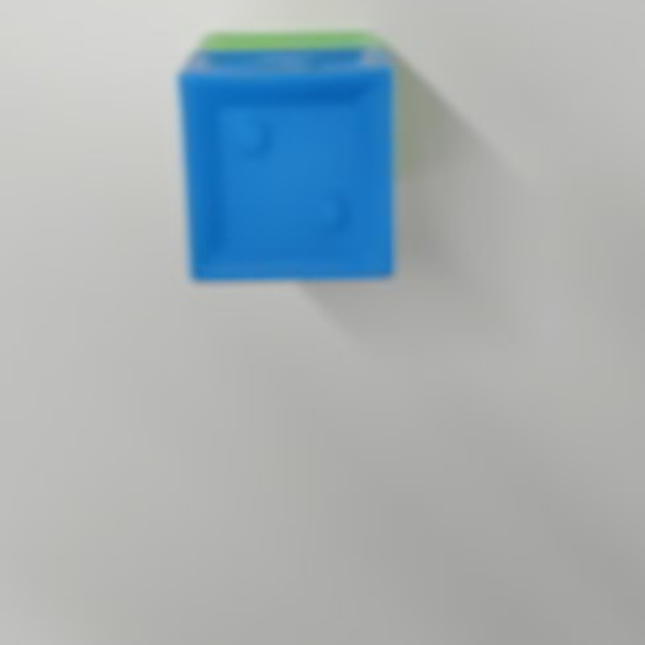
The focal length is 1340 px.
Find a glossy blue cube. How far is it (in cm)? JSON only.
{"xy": [286, 112], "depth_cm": 33.5}
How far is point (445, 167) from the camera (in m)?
0.445
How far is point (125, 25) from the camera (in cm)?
43.1
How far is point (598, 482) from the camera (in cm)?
47.6
